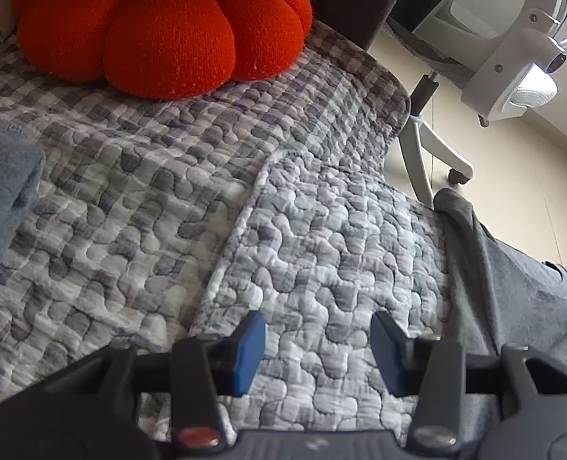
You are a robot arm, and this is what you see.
the depth at the surface at (122, 22), in metres? No need to be exact.
0.31
The surface at (71, 136) vs the surface at (99, 332): is the first one farther from the camera?
yes
How much distance separates the camera from the surface at (395, 230), in metres? No need to be exact.
0.34
what is distance of the surface at (114, 152) to the camera
Answer in metres. No need to be exact.
0.29
Which is farther away in this picture, the surface at (499, 22) or the surface at (25, 206)?
surface at (499, 22)
Estimate, in the real 3D scene, the distance from the surface at (122, 22) to the surface at (99, 332). Answer in metres. No need to be exact.
0.27
how far between the surface at (114, 152) and the surface at (71, 136)
Answer in metres. No need to be exact.
0.04
